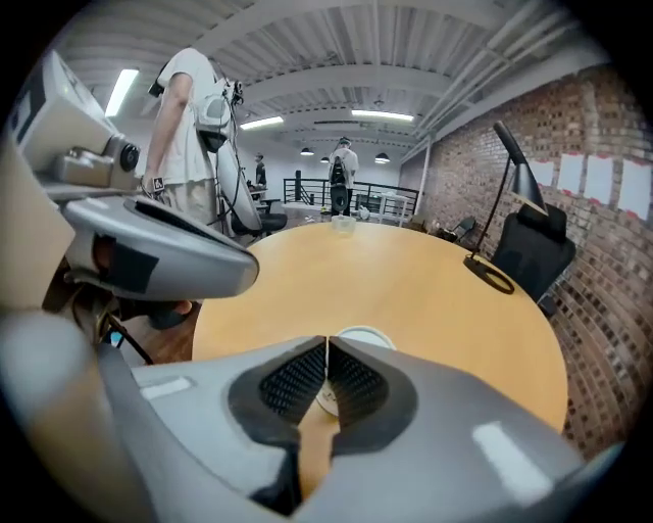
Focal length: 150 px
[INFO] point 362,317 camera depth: 26.1cm
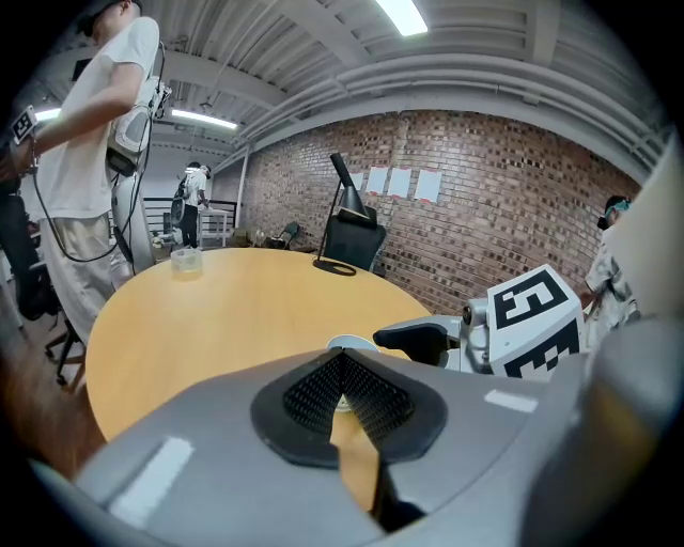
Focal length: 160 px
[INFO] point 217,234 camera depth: 341.1cm
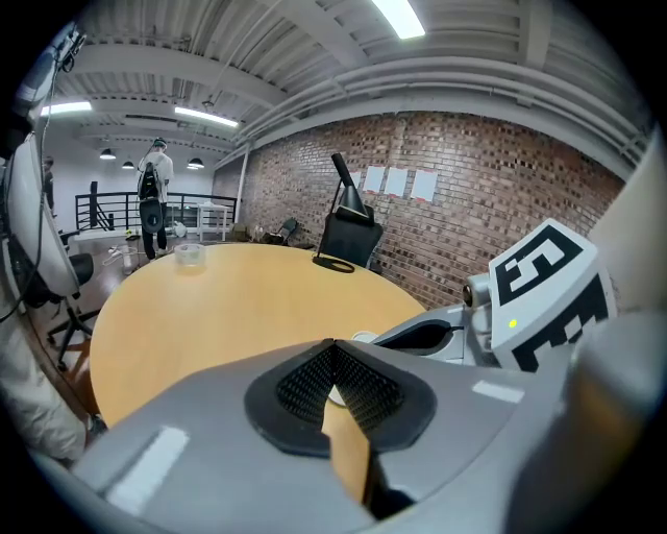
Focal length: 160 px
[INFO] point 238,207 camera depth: 405.0cm
